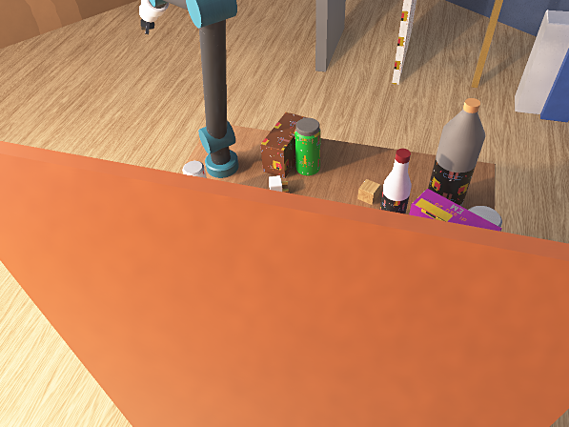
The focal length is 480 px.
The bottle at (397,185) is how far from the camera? about 3.5 feet
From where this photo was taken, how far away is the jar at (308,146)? about 4.1 feet
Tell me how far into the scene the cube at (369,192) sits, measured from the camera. about 4.0 feet
